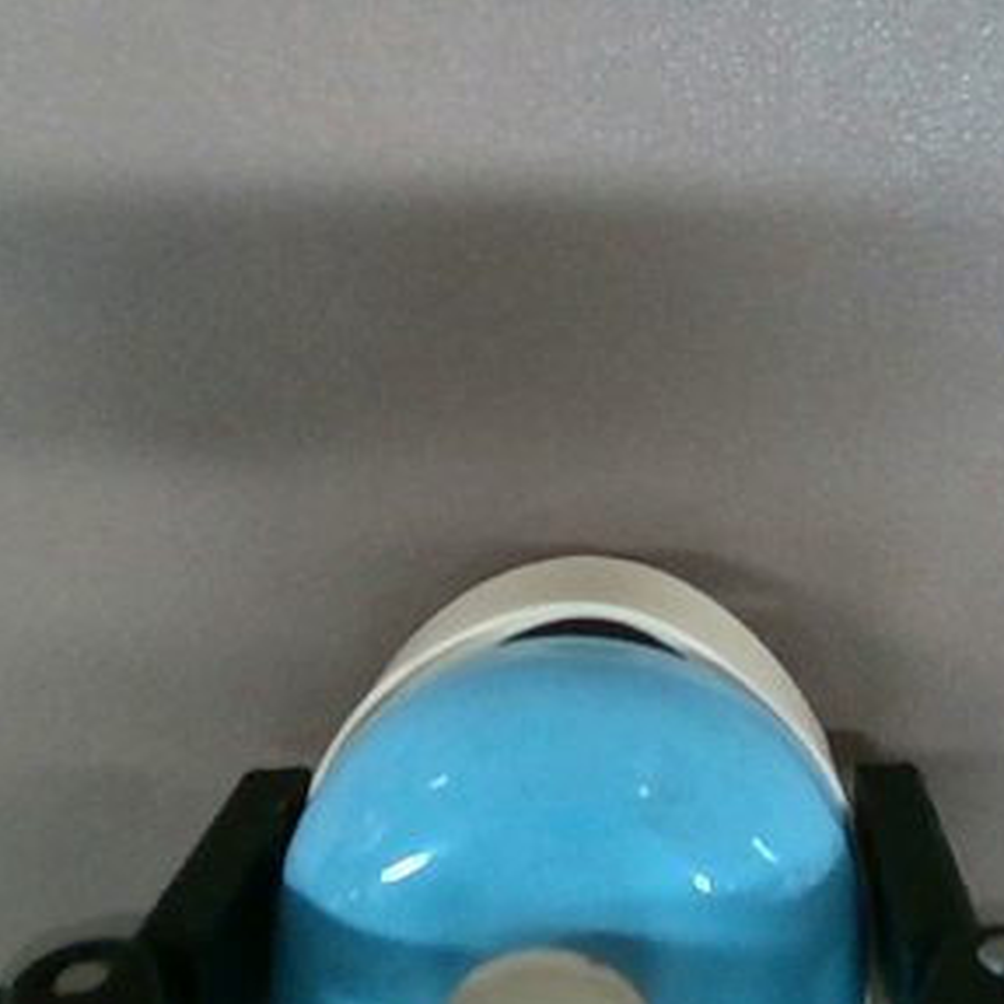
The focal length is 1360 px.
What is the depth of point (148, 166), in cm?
15.5
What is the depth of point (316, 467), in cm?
15.8
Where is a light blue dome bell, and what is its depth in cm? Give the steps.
Location: (571, 904)
Opposite edges: (288, 862), (851, 862)
Size in the image = 851 - 288 = 563 px
Actual size: about 5.4 cm
Depth = focal length * actual size / size in the image = 1360 * 5.4 / 563 = 13.0 cm
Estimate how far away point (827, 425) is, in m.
0.156
